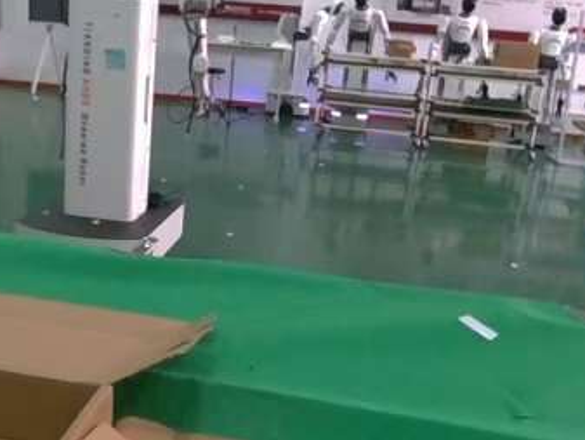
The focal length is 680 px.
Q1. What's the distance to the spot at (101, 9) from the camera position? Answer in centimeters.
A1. about 237.8 cm

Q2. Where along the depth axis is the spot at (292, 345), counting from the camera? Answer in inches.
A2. about 24.2 in

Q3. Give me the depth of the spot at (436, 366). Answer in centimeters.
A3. about 60.9 cm

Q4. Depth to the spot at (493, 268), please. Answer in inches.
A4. about 132.9 in

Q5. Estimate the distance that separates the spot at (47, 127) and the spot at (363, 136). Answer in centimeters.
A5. about 274.0 cm

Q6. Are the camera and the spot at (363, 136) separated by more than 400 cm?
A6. yes

